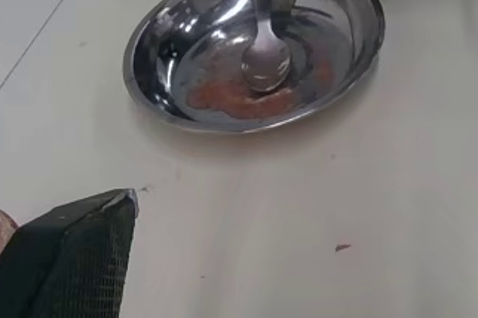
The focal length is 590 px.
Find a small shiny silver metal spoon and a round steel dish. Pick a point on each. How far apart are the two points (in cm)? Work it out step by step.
Small shiny silver metal spoon: pixel (267, 54), depth ≈ 32.5 cm
Round steel dish: pixel (186, 48), depth ≈ 34.1 cm
Gap in the image plane ≈ 4.8 cm
Depth gap = 34.1 − 32.5 = 1.6 cm
Total distance = √(gap in the image plane² + depth gap²) = √(4.8² + 1.6²) = 5.1 cm
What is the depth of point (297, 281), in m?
0.24
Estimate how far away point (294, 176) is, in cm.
27.9
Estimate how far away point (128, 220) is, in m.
0.10
